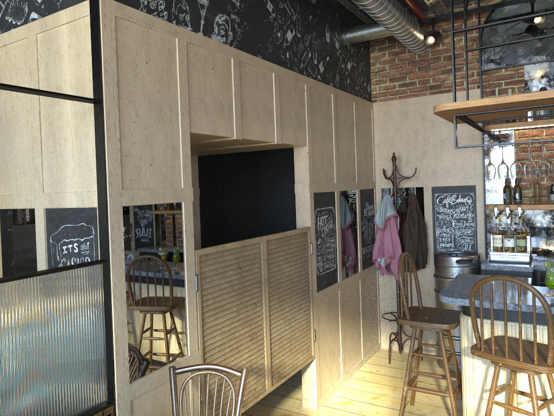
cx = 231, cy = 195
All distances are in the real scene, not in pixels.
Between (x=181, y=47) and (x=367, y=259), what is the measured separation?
3087 millimetres

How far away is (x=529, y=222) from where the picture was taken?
4.16 meters

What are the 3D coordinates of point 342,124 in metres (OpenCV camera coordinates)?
(0.97, -0.62, 4.19)

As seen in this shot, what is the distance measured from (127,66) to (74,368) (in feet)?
4.19

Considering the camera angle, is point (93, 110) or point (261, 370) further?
point (261, 370)

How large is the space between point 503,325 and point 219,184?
3.08 m

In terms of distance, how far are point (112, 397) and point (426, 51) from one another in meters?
4.15

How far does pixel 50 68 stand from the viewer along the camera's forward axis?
219 cm

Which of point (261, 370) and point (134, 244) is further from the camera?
point (261, 370)

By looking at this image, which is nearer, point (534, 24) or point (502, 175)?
point (502, 175)

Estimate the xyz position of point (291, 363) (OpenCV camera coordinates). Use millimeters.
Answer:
(417, 1162, 3312)

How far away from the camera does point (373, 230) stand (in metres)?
4.83

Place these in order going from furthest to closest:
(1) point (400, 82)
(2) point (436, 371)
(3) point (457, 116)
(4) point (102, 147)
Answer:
(1) point (400, 82) → (2) point (436, 371) → (3) point (457, 116) → (4) point (102, 147)

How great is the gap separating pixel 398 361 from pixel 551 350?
2.31 meters

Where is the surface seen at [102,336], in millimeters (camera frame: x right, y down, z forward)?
(-539, 589, 1994)

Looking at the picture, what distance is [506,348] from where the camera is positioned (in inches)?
98.6

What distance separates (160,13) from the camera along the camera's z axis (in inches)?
90.7

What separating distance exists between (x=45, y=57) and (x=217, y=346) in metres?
1.71

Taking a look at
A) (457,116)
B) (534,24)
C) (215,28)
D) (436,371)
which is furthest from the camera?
(436,371)

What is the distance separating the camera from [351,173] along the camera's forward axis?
14.3 feet

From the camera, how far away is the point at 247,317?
2.86 m

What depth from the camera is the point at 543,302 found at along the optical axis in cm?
236

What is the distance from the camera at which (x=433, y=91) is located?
180 inches
